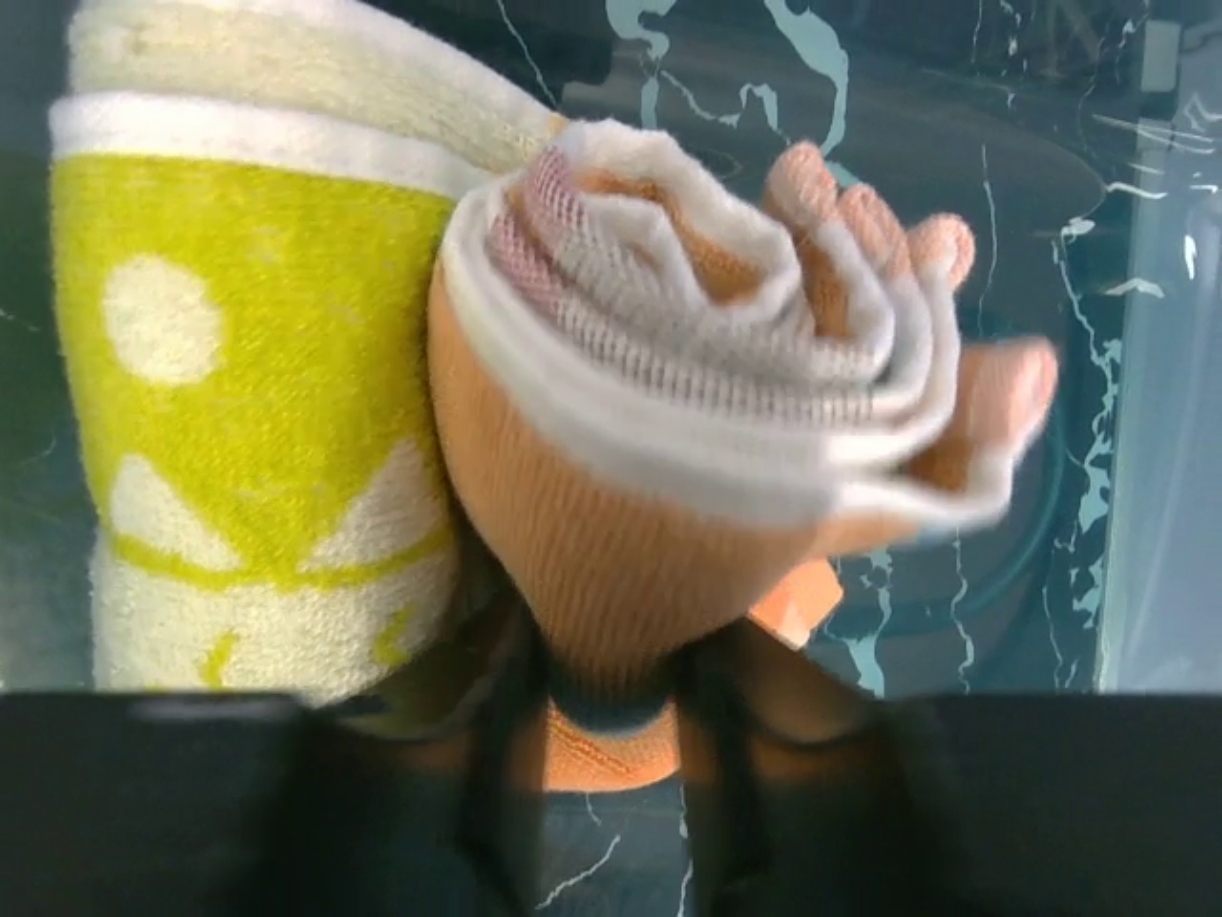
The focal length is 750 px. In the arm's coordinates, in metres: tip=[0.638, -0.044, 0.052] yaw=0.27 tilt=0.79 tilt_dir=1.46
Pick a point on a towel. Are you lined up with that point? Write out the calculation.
Towel: at (697, 392)
Where the gripper would land if it went straight down: (561, 527)
Offset right in the image ≈ -0.008 m, ignoring height (the point only appears right of the landing spot because of the viewpoint)
Offset up in the image ≈ 0.036 m
Image right, in the arm's axes = (cos(yaw), sin(yaw)) = (cos(0.27), sin(0.27)) = (0.964, 0.267)
Image up, in the arm's axes = (-sin(yaw), cos(yaw)) = (-0.267, 0.964)
Move = offset right × image right + offset up × image up = -0.008 × (0.964, 0.267) + 0.036 × (-0.267, 0.964) = (-0.017, 0.033) m
Target = tip + move = (0.638, -0.044) + (-0.017, 0.033) = (0.621, -0.011) m
Length of the move = √((-0.017)² + 0.033²) = 0.037 m
Lined up (within 0.02 m)? 0.037 ≥ 0.02, so no
